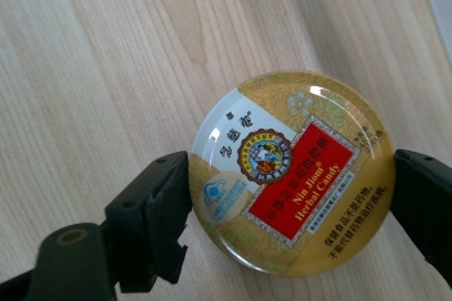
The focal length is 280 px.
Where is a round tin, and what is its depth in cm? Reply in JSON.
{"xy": [291, 167], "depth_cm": 7.9}
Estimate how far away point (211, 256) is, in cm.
11.8
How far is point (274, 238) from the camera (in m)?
0.084
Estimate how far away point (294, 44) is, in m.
0.113
